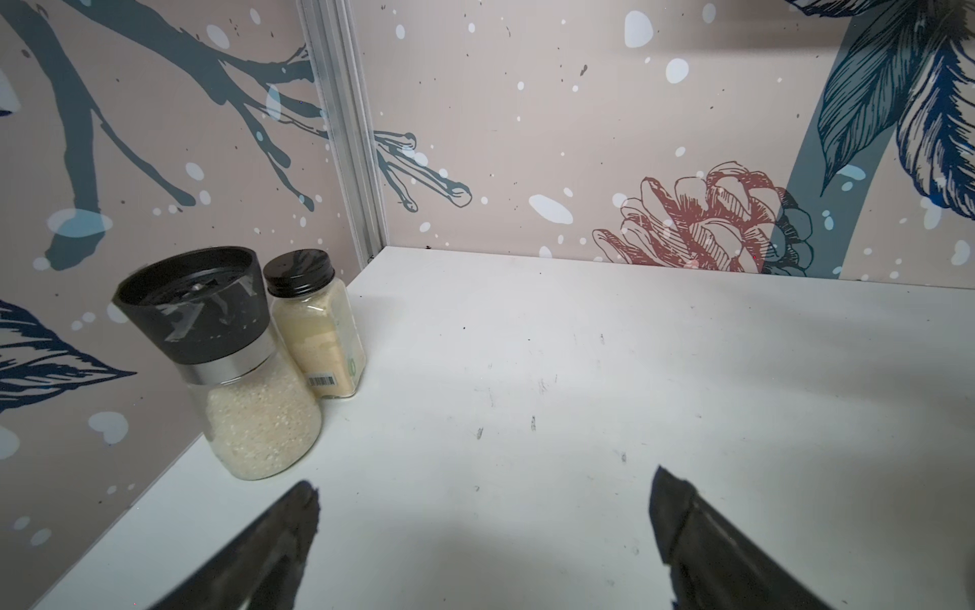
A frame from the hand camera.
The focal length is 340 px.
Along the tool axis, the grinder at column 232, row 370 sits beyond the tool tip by 9.0 centimeters.
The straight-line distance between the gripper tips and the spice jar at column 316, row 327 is 18.7 centimeters.
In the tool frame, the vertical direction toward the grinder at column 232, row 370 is down.
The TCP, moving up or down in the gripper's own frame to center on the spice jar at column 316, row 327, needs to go 3.6 centimeters down.
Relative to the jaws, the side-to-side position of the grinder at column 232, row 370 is 14.0 centimeters to the left.
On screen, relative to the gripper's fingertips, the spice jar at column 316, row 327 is higher.
